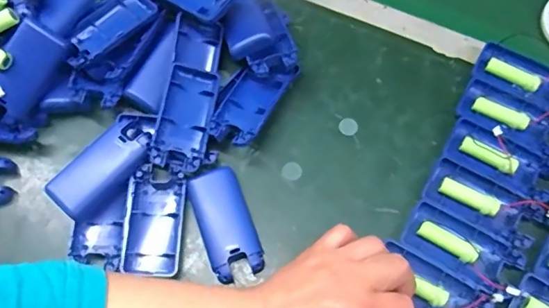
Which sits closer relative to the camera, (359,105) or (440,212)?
(440,212)

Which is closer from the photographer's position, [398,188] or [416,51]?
[398,188]

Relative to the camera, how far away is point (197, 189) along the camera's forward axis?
399 millimetres

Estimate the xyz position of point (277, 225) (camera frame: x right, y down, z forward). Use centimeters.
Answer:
(0.3, 6.3, 40.8)

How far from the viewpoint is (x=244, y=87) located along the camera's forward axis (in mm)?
430

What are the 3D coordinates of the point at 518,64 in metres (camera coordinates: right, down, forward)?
(0.233, -0.086, 0.449)

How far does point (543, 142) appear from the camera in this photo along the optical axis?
0.42 meters

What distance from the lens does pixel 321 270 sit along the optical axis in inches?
12.82

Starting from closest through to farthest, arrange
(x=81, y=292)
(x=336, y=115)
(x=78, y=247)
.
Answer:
(x=81, y=292)
(x=78, y=247)
(x=336, y=115)

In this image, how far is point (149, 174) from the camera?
1.352 ft

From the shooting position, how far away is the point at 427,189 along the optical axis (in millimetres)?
412

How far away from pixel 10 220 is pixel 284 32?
0.30 metres

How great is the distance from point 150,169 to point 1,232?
13.8 centimetres

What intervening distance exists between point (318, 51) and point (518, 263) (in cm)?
25.9

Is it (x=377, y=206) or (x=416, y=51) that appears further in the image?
(x=416, y=51)

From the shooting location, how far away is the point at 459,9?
0.58m

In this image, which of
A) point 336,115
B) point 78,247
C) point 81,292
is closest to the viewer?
point 81,292

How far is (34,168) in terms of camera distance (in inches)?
16.81

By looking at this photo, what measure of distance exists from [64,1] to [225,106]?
0.594ft

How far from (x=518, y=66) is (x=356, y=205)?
0.21 meters

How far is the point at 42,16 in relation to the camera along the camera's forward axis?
0.42m

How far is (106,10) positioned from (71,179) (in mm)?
168

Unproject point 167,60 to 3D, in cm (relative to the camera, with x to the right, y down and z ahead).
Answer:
(-9.8, -8.6, 43.1)
